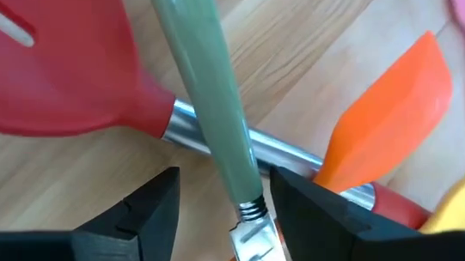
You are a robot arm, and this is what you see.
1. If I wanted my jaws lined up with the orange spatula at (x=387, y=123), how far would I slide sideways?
6.1 centimeters to the right
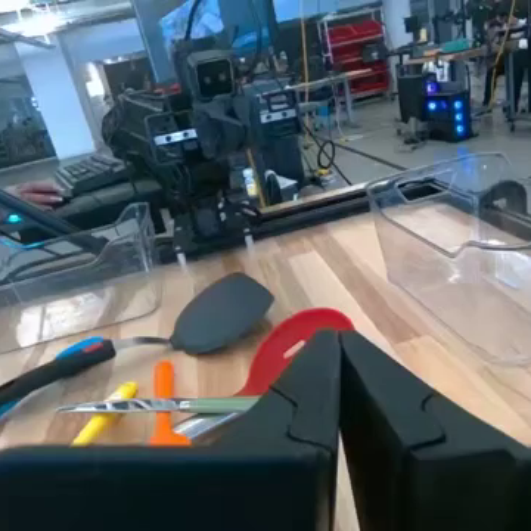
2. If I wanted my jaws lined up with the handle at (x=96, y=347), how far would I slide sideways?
20.3 centimeters to the left
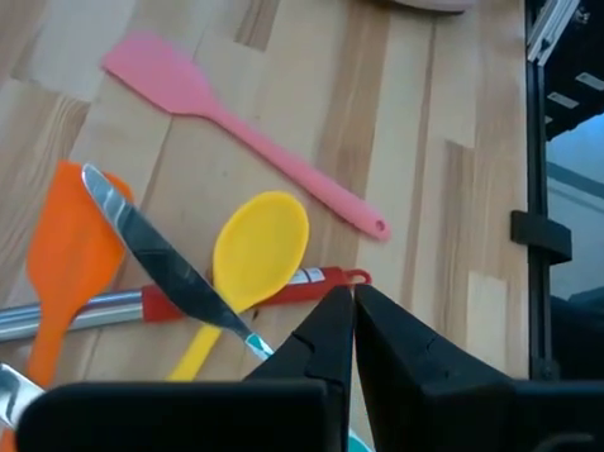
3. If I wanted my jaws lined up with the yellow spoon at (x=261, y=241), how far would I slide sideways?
4.0 centimeters to the left
